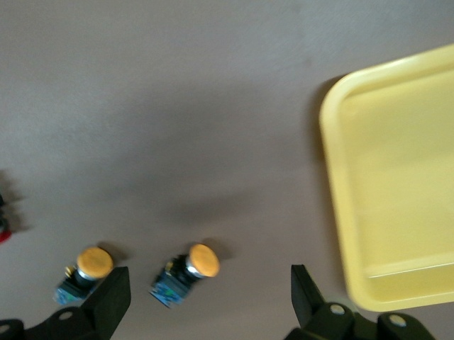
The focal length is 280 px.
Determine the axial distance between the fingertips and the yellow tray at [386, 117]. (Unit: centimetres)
The approach-axis offset between the TCP and the yellow tray at [386, 117] is 10.9 cm.
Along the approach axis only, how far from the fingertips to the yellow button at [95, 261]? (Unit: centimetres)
Measured along the approach axis, the fingertips are short of the yellow button at [95, 261] by 14.3 cm.
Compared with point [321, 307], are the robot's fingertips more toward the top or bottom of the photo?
The robot's fingertips are nearer the top of the photo than point [321, 307].
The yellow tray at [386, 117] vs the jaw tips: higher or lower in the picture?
The yellow tray at [386, 117] is higher in the picture.
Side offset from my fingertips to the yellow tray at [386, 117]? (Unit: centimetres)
The off-center distance of the yellow tray at [386, 117] from the gripper centerline is 16.4 cm right.
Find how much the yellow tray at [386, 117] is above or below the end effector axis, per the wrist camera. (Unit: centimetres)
In gripper coordinates, the vertical delta from the gripper's pointing axis to the yellow tray at [386, 117] is 10.0 cm up.
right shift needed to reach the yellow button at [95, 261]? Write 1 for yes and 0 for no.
0
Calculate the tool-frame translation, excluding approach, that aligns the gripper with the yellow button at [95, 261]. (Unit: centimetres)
The in-plane displacement from the gripper axis to the yellow button at [95, 261] amounts to 14.0 cm left and 6.1 cm down.
